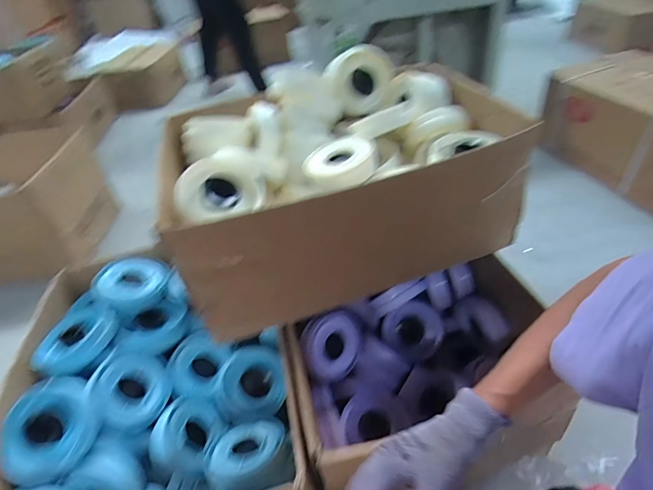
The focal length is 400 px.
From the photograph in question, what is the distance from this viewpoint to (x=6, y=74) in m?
1.869

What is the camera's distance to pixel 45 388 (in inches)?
26.02

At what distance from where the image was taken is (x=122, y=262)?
87.6 centimetres

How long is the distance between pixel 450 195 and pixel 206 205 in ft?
1.236

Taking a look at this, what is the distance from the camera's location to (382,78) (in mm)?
863

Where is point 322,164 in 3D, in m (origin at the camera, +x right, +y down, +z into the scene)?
(-0.005, -0.153, 0.753)

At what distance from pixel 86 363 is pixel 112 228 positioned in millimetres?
1010

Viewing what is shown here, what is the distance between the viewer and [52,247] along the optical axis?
4.439 feet

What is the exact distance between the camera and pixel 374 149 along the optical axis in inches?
28.70

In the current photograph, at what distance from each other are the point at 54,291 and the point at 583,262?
1.444 meters

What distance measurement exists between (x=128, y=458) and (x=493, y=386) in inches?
23.88

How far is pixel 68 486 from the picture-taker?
0.622 metres

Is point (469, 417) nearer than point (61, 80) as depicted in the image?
Yes

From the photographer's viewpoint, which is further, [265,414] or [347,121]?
[347,121]

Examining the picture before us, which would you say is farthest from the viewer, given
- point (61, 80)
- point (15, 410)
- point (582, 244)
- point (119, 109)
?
point (119, 109)

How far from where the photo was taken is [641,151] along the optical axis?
1.182 m

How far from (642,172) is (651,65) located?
0.533 metres

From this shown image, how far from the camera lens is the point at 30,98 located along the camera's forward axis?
1993mm

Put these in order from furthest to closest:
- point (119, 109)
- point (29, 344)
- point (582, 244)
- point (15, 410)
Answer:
point (119, 109) > point (582, 244) > point (29, 344) > point (15, 410)

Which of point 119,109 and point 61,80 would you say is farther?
point 119,109

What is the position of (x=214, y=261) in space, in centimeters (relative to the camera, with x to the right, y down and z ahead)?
(-15.8, 2.4, 57.3)

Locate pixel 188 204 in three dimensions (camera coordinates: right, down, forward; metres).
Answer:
(-0.209, -0.063, 0.618)

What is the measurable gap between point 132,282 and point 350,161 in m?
0.518
